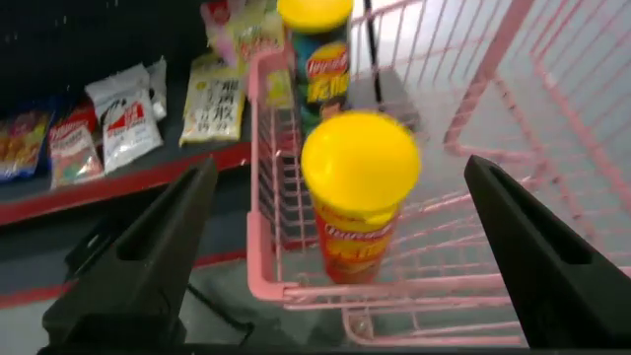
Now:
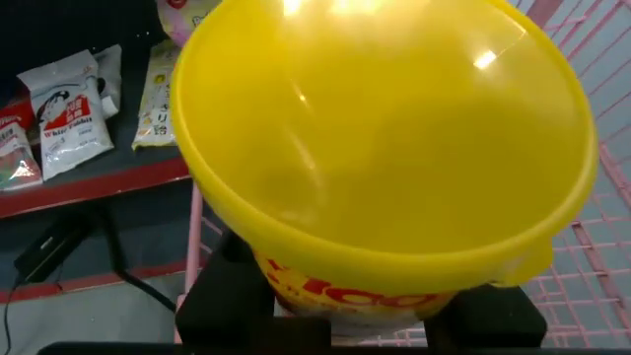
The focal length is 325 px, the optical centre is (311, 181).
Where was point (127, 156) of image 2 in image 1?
[174, 151]
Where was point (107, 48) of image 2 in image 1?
[156, 63]
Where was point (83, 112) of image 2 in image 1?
[138, 116]
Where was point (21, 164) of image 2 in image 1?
[87, 160]
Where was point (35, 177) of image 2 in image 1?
[98, 171]
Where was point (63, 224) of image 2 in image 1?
[107, 223]
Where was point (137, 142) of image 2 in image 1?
[183, 138]
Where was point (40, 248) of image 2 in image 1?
[88, 245]
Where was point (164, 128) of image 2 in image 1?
[206, 126]
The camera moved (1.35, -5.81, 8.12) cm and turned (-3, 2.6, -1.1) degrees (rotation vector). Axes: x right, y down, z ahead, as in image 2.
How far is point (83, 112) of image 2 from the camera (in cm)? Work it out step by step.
Same point in image 1: (138, 116)
Lens distortion: small
Corrected for the turn = (138, 116) rotated by (3, -2.6, 1.1) degrees = (118, 93)
Shift in x = 118 - 83 = 35 px
Pixels from centre = 118 - 311 = -193 px
Depth = (focal length * move right - pixels from centre * move ahead) / shift = (325 * 1.35 - (-193) * 8.12) / 35 = (438.75 - (-1567.16)) / 35 = 2005.91 / 35 = 57.3 cm
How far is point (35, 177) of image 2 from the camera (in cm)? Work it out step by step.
Same point in image 1: (98, 171)
Lens distortion: small
Corrected for the turn = (98, 171) rotated by (3, -2.6, 1.1) degrees = (76, 149)
Shift in x = 76 - 35 = 41 px
Pixels from centre = 76 - 311 = -235 px
Depth = (focal length * move right - pixels from centre * move ahead) / shift = (325 * 1.35 - (-235) * 8.12) / 41 = (438.75 - (-1908.2)) / 41 = 2346.95 / 41 = 57.2 cm
